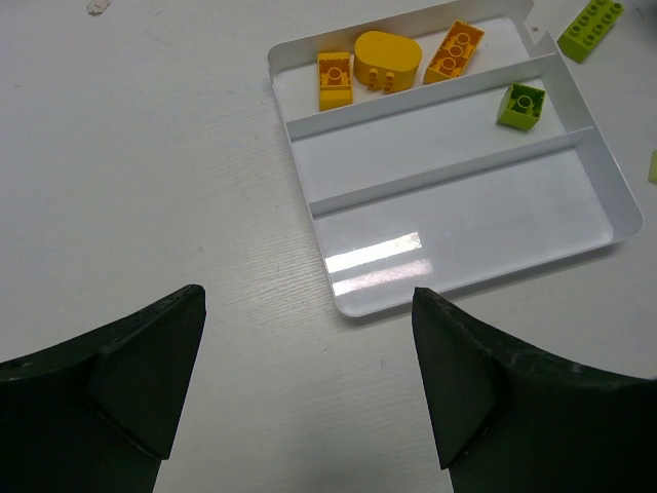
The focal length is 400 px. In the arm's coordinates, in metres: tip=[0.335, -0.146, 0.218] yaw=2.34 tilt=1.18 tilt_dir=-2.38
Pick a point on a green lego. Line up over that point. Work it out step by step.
Green lego: pixel (520, 108)
Where the gripper would land: (315, 339)
Gap right in the picture ≈ 0.190 m
Gap up in the picture ≈ 0.206 m
Picture right, in the arm's axes = (cos(yaw), sin(yaw)) = (cos(2.34), sin(2.34)) = (-0.696, 0.718)
Picture up, in the arm's axes = (-sin(yaw), cos(yaw)) = (-0.718, -0.696)
Move = gap right · picture right + gap up · picture up = 0.190 · (-0.696, 0.718) + 0.206 · (-0.718, -0.696) = (-0.280, -0.007) m
Target = tip + move = (0.335, -0.146) + (-0.280, -0.007) = (0.055, -0.153) m
Distance to move = √((-0.280)² + (-0.007)²) = 0.280 m
Lined up before moving (within 0.02 m)? 0.280 ≥ 0.02, so no
